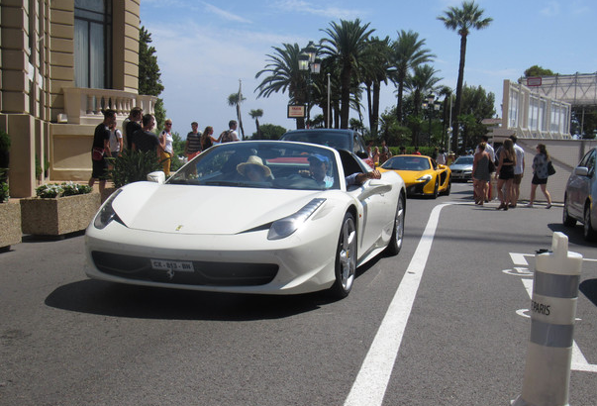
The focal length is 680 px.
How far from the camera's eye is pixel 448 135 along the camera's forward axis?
6419 centimetres

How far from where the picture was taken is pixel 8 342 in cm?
427

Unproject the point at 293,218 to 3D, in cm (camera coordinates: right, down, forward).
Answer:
(-4, 11, 511)

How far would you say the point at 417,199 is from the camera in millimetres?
18560

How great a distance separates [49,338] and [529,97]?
24835mm

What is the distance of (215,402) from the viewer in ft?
10.8

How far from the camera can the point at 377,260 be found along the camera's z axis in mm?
7737

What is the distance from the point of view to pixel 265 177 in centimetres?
613

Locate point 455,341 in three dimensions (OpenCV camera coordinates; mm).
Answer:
(1049, 920, 4549)

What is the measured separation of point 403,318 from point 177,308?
1702 millimetres

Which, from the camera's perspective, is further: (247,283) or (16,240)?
(16,240)

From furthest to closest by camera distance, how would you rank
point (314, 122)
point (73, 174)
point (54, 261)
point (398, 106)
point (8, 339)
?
point (314, 122)
point (398, 106)
point (73, 174)
point (54, 261)
point (8, 339)

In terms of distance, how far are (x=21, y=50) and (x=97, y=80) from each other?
6927mm

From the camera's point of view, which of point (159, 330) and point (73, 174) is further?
point (73, 174)

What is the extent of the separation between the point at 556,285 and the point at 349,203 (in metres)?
2.85

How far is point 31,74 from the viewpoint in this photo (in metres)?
15.3

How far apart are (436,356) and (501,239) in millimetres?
6493

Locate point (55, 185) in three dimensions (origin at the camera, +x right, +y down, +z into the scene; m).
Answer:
(-3.34, -0.24, 9.42)

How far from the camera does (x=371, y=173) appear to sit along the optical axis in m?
7.05

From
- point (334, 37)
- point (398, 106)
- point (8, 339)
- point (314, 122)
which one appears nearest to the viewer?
point (8, 339)

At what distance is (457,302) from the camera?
5.75 meters

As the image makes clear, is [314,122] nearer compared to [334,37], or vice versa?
[334,37]

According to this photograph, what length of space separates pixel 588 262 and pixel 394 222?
2.53 m
